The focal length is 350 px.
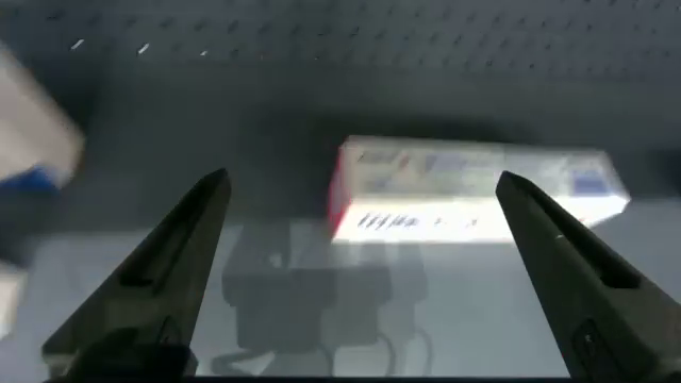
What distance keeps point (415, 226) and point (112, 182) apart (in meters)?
0.21

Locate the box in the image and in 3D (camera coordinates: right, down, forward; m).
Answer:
(475, 197), at (0.083, 0.000, 0.218)

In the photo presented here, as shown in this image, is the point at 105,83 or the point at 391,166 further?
the point at 105,83

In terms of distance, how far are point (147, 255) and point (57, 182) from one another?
203mm

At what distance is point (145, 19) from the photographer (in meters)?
0.27

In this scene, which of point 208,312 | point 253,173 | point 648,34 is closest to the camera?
point 208,312

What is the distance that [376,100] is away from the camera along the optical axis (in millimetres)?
327

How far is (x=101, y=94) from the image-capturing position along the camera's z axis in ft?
0.91

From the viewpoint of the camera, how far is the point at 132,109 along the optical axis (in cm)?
27.7

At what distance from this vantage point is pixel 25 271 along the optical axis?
208 millimetres

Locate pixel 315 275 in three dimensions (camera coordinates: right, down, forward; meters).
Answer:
(-0.017, 0.051, 0.235)

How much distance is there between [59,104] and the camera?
26.7cm

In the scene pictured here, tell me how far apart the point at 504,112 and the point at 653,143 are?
0.537 feet

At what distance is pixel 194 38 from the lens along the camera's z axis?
11.38 inches

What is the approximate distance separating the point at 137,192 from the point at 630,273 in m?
0.27

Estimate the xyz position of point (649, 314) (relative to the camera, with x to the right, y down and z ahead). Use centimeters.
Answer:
(6.4, 2.4, 7.3)

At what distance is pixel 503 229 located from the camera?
25.2cm

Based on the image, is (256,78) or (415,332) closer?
(415,332)
